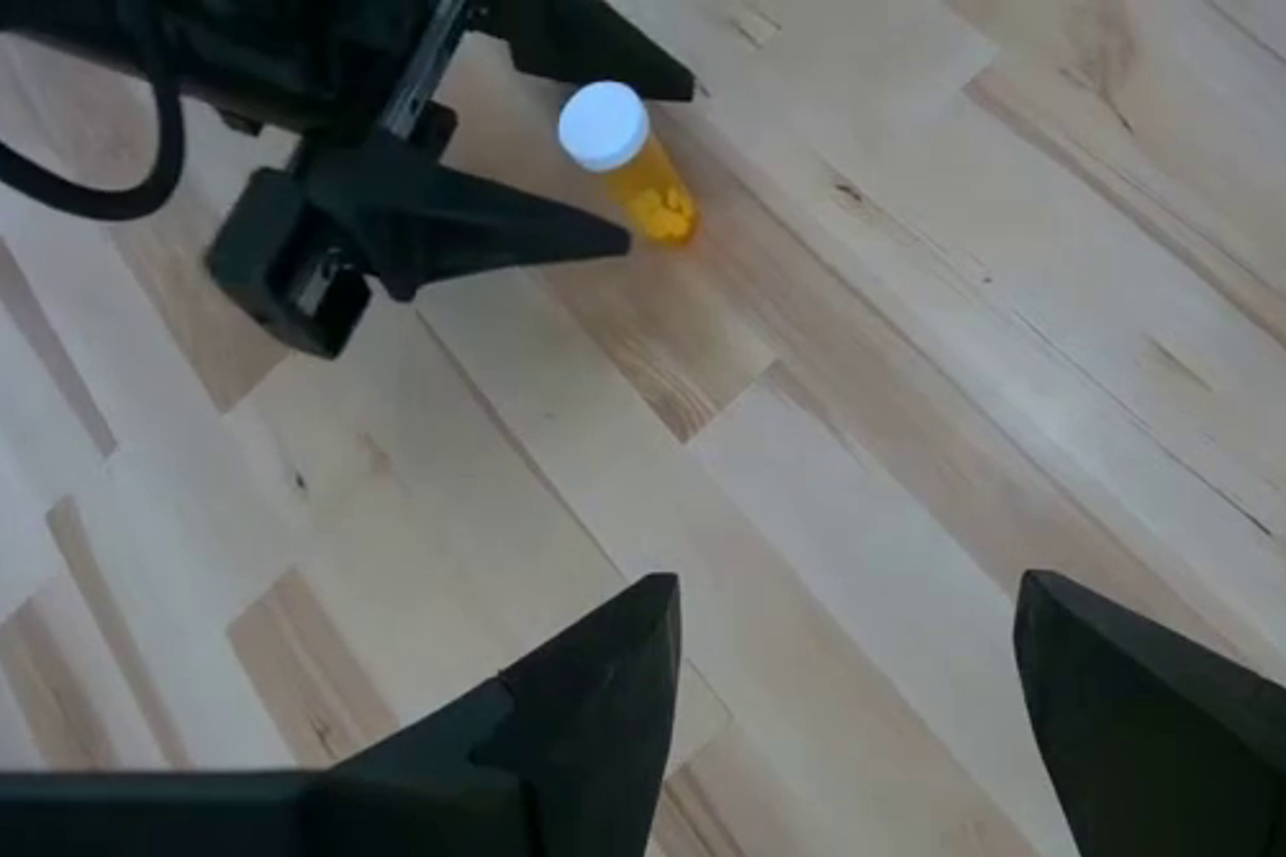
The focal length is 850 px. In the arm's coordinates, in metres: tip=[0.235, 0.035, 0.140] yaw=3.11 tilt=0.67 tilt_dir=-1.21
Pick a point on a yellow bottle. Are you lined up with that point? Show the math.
Yellow bottle: pixel (607, 139)
Where the gripper would land if lowered vertically: (962, 652)
Offset right in the picture ≈ -0.094 m
Offset up in the picture ≈ 0.151 m
Picture right, in the arm's axes = (cos(yaw), sin(yaw)) = (cos(3.11), sin(3.11)) = (-1.000, 0.032)
Picture up, in the arm's axes = (-sin(yaw), cos(yaw)) = (-0.032, -1.000)
Move = offset right * picture right + offset up * picture up = -0.094 * (-1.000, 0.032) + 0.151 * (-0.032, -1.000) = (0.089, -0.154) m
Goal = tip + move = (0.235, 0.035) + (0.089, -0.154) = (0.324, -0.119) m
Length of the move = sqrt(0.089^2 + (-0.154)^2) = 0.178 m
Lined up (within 0.02 m)? 0.178 >= 0.02, so no
